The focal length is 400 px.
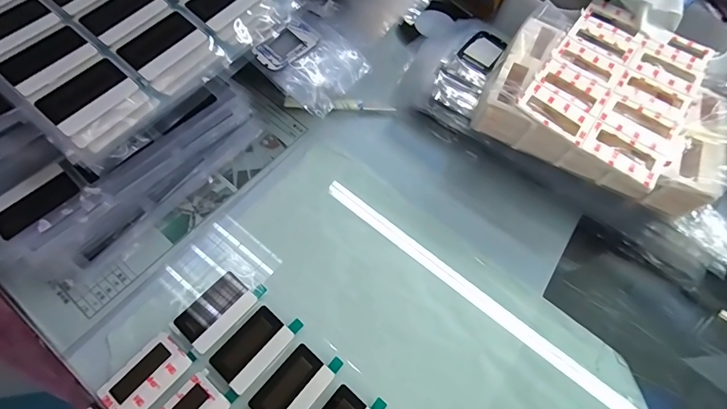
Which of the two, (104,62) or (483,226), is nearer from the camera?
(104,62)

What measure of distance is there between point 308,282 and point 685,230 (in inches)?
11.90

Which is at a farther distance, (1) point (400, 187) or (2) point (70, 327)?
(1) point (400, 187)

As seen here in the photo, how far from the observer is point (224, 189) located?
0.35 m

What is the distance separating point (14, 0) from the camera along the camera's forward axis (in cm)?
28.2

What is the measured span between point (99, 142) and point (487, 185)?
32.2cm

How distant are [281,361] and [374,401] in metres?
0.07

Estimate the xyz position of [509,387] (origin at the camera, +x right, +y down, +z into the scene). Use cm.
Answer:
(10.9, 13.7, 31.0)

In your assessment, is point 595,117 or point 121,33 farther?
point 595,117

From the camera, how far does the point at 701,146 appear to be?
0.32 m

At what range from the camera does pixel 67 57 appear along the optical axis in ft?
0.86

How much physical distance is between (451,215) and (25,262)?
1.088 feet

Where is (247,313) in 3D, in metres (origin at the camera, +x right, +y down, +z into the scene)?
(-0.088, 0.083, 0.304)

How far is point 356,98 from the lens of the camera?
1.315ft

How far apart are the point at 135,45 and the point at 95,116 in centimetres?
6.1

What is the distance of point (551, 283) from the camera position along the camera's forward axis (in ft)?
1.15

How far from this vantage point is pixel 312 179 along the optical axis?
1.188ft

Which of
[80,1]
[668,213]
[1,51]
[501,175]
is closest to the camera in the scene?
[1,51]

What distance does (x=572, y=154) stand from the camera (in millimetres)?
326

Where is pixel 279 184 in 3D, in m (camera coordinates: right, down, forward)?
(-0.076, -0.018, 0.358)

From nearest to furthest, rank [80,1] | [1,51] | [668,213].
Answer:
[1,51], [80,1], [668,213]

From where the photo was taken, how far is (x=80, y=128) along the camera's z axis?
249 millimetres

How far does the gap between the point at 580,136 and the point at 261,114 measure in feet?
0.89
